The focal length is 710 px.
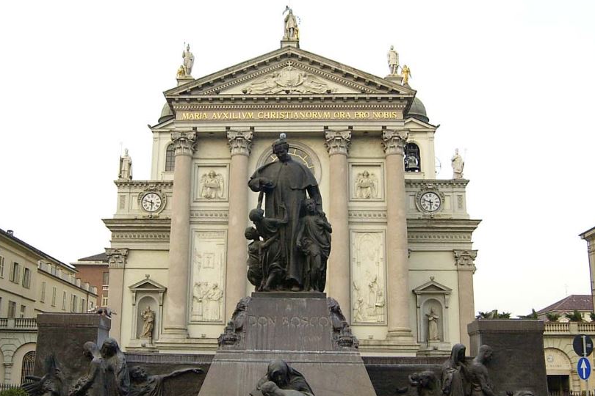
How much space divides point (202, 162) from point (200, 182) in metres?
1.23

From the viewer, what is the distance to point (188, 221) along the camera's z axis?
4195cm

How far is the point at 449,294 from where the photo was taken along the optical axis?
4344 cm

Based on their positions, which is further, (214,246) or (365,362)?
(214,246)

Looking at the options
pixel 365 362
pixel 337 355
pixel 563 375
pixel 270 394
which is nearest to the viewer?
pixel 270 394

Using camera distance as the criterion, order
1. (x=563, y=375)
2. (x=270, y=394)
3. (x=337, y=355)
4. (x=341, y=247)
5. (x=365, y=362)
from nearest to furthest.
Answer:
(x=270, y=394) → (x=337, y=355) → (x=365, y=362) → (x=341, y=247) → (x=563, y=375)

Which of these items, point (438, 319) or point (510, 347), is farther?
point (438, 319)

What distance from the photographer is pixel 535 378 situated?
1197 centimetres

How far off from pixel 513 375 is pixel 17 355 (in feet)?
156

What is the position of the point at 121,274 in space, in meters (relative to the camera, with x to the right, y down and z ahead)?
(-11.01, 4.81, 44.71)

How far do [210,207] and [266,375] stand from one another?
1334 inches

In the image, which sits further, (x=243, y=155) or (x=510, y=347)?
(x=243, y=155)

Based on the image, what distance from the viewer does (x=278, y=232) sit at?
11.6 meters

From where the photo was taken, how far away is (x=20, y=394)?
1189 inches

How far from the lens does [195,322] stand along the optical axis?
40430 millimetres

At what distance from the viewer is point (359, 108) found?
4260 cm

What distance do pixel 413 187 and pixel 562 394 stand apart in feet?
50.3

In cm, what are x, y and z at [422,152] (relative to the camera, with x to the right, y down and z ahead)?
(1008, -364, 5751)

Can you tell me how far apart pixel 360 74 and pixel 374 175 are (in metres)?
6.07

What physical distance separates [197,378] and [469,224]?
34.8m

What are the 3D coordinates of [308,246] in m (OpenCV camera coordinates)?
(0.17, 0.79, 11.55)

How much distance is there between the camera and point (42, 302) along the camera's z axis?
65477 mm

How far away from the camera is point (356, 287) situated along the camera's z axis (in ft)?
133
